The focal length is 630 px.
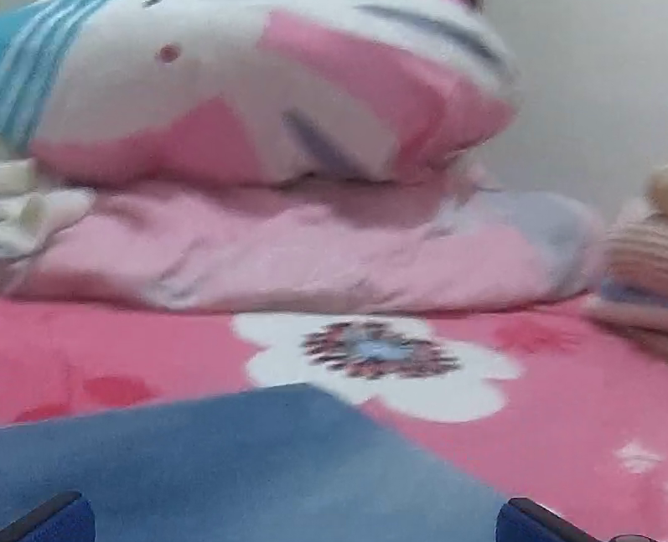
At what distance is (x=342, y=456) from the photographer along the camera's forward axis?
28.1 cm

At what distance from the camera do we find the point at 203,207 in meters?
0.695

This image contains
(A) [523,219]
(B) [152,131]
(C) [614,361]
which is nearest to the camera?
(C) [614,361]

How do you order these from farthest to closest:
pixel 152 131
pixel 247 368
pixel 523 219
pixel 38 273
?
pixel 523 219 > pixel 152 131 > pixel 38 273 > pixel 247 368

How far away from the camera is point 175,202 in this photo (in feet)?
2.316

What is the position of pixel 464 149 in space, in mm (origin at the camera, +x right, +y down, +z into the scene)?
(187, -176, 881)

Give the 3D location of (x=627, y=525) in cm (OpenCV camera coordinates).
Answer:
(16.4, 13.4, 29.9)

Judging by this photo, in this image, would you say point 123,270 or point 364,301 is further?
point 364,301

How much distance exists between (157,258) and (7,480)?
0.398m

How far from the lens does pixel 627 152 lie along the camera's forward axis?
5.684 feet

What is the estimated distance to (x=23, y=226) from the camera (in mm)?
546

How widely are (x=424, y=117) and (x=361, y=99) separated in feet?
0.287

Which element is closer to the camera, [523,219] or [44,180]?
[44,180]

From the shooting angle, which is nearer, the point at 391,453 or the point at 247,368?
the point at 391,453

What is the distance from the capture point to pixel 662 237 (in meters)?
0.635

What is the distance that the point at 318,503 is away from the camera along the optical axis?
238 millimetres

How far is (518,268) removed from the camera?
761 millimetres

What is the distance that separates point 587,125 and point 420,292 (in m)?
1.480

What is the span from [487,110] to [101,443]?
2.404 ft

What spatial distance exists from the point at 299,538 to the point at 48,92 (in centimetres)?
60.8

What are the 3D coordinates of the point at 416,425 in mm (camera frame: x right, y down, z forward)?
(55, 102, 407)

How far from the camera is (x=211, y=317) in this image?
21.54 inches

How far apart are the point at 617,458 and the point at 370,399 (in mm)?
180
